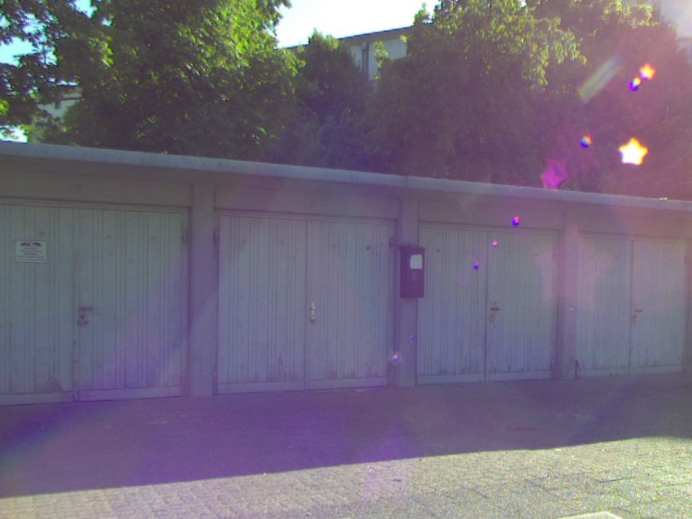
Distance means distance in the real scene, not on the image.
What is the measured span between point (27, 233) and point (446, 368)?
18.7 ft

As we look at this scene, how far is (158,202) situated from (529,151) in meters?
13.3

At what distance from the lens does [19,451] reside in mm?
7117

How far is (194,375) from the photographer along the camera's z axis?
1006 cm

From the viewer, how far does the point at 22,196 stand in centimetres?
953

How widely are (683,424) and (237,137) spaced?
14.3 meters

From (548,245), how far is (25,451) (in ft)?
26.3

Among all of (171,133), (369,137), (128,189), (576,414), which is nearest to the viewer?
(576,414)

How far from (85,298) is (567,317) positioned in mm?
6922

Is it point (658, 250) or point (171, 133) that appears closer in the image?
point (658, 250)

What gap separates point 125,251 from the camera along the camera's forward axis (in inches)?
391

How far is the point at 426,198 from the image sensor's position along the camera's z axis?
37.3 ft

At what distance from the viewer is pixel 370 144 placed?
21374 millimetres

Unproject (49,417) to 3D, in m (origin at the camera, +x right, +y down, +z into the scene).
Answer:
(-2.98, 1.56, 8.47)

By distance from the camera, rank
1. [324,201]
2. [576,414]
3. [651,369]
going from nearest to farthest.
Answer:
[576,414] → [324,201] → [651,369]

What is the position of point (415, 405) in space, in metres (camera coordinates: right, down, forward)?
(0.85, 1.70, 9.61)

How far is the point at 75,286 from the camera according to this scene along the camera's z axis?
9.71m

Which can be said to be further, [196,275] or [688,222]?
[688,222]

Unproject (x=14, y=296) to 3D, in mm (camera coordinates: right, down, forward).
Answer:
(-3685, 418, 9491)

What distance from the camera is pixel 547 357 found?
12.3 metres

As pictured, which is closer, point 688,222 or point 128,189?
point 128,189

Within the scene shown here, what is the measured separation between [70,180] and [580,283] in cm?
754

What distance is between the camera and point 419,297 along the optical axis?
11.4m
